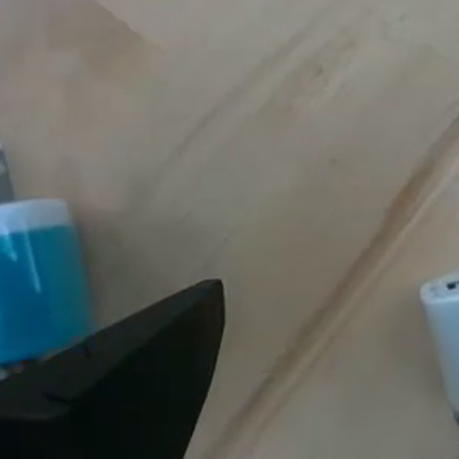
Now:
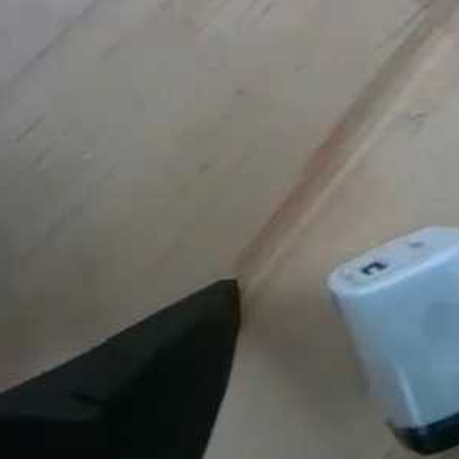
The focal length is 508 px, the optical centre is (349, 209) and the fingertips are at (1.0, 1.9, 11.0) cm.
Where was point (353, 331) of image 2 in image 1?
[434, 334]
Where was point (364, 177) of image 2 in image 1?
[432, 224]
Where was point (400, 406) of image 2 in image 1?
out of view
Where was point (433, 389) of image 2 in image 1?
out of view
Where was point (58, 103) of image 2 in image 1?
[197, 178]
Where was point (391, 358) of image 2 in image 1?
out of view
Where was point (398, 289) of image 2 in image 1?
out of view
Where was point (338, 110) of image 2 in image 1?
[407, 171]
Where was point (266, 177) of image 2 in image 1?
[354, 224]
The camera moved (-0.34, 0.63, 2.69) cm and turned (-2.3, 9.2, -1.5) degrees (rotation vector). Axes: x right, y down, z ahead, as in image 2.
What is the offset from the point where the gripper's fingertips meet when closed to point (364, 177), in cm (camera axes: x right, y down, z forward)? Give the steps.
In image 1: (432, 224)
Lens distortion: small
Without the rotation = (432, 224) rotated by (2.3, -9.2, 1.5) degrees = (350, 205)
Parallax in y = 205 - 177 = 28 px
Pixels from centre = 205 - 209 = -4 px
Depth = (focal length · move down - pixels from centre · move ahead) / parallax = (508 · 0.63 - (-4) · 2.69) / 28 = (320.04 - (-10.76)) / 28 = 330.8 / 28 = 11.8 cm
Right of the camera = (x - centre x) · depth / focal length = (364 - 349) · 11.8 / 508 = 0.3 cm
Down from the camera = (y - centre y) · depth / focal length = (177 - 209) · 11.8 / 508 = -0.7 cm
Offset = (right, down, depth) - fingertips = (0.3, -0.7, 11.8) - (1.0, 1.9, 11.0) = (-0.7, -2.6, 0.8) cm
Between the fingers? no
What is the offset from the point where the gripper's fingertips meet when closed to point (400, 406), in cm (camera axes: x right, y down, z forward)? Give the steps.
In image 1: out of view, so can't triangulate
Depth ≈ 9.2 cm
Right of the camera = (x - centre x) · depth / focal length = (400 - 349) · 9.2 / 508 = 0.9 cm
Down from the camera = (y - centre y) · depth / focal length = (406 - 209) · 9.2 / 508 = 3.6 cm
Offset = (right, down, depth) - fingertips = (0.9, 3.6, 9.2) - (1.0, 1.9, 11.0) = (-0.1, 1.7, -1.8) cm
Between the fingers? maybe
